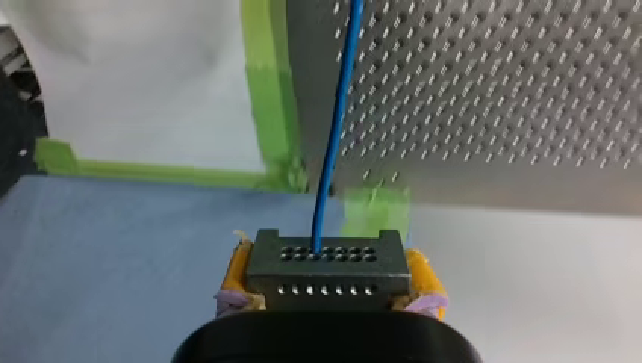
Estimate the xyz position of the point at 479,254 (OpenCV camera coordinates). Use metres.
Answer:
(0.187, 0.072, 0.545)

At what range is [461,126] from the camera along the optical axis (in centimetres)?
42.6

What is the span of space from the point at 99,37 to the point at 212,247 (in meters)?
0.302

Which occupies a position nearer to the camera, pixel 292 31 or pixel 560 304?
pixel 292 31

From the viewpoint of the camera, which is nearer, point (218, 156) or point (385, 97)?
point (385, 97)

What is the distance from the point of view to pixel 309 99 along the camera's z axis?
43.2 centimetres

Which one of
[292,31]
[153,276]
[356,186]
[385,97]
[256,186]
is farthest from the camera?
[153,276]

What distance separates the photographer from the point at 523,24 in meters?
0.354

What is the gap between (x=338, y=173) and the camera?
1.599 ft

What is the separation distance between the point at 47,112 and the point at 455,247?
50.1 centimetres

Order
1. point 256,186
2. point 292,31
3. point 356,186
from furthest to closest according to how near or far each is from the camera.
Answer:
1. point 256,186
2. point 356,186
3. point 292,31

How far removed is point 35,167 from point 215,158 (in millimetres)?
232

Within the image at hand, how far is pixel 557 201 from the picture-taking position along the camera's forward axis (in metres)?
0.460

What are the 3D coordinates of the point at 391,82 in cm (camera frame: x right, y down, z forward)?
(6.1, -9.9, 40.5)

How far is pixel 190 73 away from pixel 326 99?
0.135 meters

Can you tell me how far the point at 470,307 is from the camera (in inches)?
24.65

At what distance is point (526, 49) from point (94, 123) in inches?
17.58

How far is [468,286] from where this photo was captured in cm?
59.4

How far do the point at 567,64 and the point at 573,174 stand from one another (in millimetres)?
117

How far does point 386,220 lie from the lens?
0.509 meters

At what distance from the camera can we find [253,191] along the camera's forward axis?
588mm

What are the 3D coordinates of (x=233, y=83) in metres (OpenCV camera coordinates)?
(-0.085, -0.106, 0.438)

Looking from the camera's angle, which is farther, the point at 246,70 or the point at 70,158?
the point at 70,158
